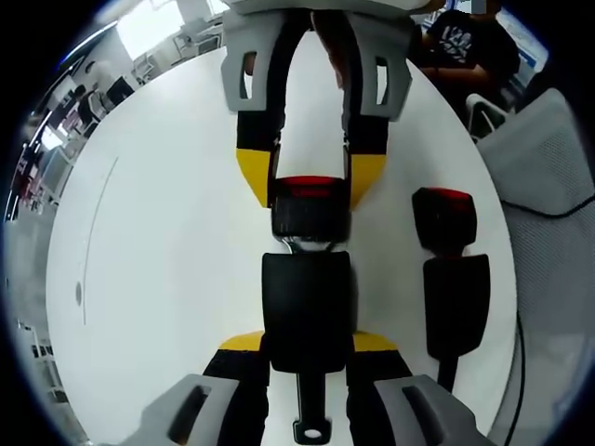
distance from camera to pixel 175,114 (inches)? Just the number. 8.5
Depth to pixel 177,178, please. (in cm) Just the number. 17.1
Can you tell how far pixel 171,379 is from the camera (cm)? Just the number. 11.4
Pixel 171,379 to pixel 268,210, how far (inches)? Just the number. 7.3
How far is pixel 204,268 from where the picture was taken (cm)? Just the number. 14.2
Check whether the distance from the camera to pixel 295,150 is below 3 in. no
